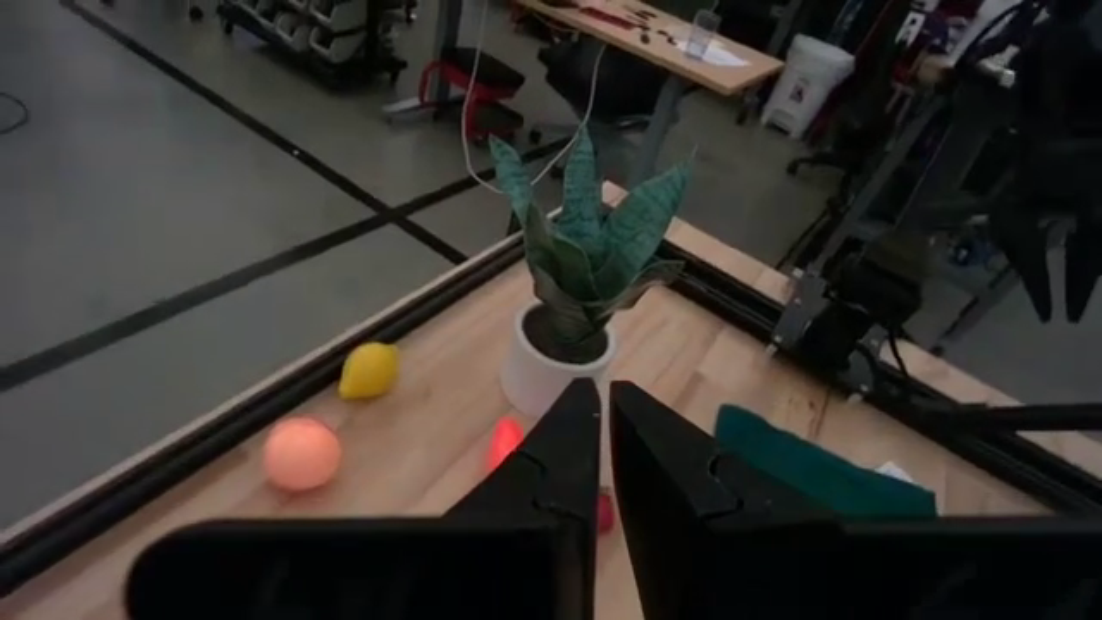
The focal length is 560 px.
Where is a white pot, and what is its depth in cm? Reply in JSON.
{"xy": [553, 371], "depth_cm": 47.6}
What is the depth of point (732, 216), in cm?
303.4
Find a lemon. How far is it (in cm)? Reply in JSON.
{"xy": [369, 369], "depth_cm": 47.2}
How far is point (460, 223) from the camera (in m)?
2.28
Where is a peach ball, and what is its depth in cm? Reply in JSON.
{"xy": [303, 452], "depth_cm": 39.3}
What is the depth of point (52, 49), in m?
2.49
